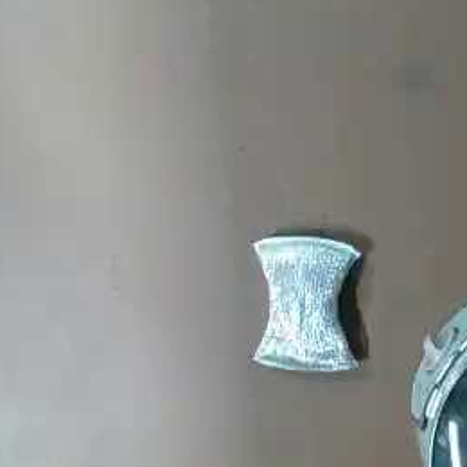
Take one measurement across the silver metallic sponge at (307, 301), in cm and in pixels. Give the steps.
Actual size ≈ 11.9 cm
Edges: (307, 236), (307, 370)
Size in pixels = 370 - 236 = 134 px
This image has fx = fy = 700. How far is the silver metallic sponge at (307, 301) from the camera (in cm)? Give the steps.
Depth = focal length * actual size / size in pixels = 700 * 11.9 / 134 = 62.2 cm
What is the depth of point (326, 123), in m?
0.601
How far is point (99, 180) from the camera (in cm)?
62.5
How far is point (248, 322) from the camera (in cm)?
63.2
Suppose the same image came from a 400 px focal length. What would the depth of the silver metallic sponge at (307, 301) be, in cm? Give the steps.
Depth = focal length * actual size / size in pixels = 400 * 11.9 / 134 = 35.5 cm
